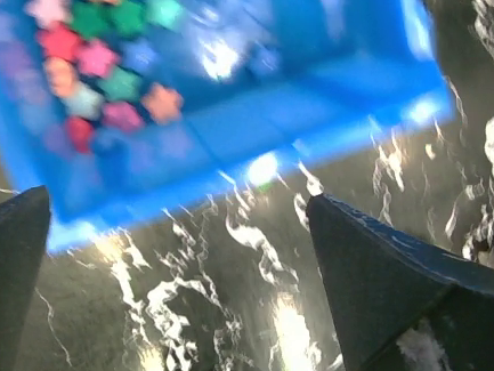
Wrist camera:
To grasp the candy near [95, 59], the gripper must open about 1 in.
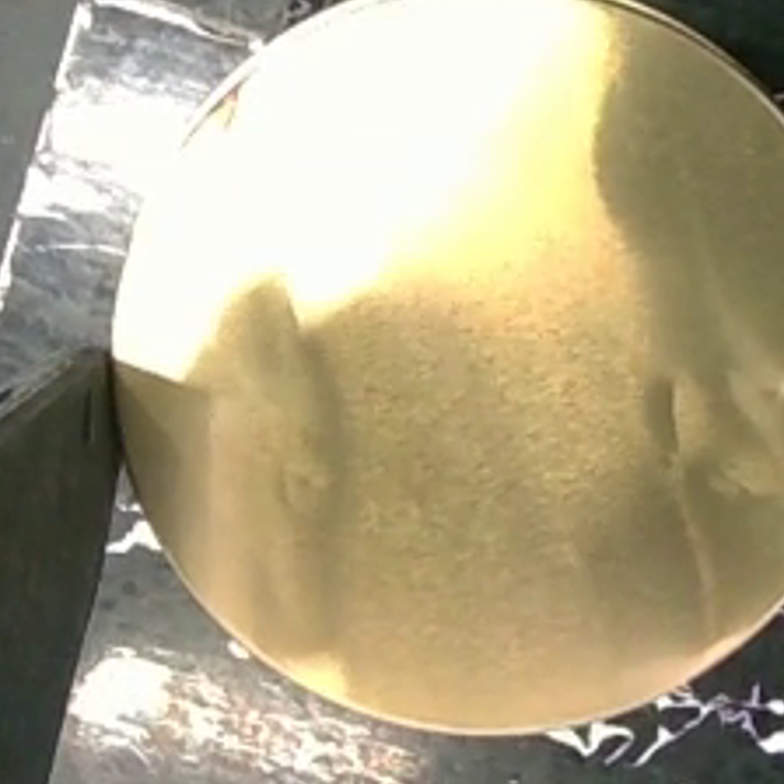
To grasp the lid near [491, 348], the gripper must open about 3 in.
